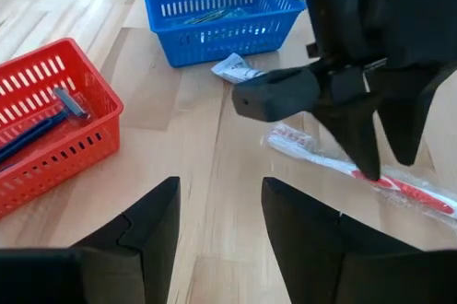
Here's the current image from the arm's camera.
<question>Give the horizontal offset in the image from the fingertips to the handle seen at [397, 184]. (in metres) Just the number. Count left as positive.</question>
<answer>-0.148</answer>
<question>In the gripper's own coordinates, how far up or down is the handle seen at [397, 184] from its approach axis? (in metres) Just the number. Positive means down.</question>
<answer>0.056</answer>
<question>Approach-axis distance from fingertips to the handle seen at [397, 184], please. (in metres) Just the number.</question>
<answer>0.110</answer>
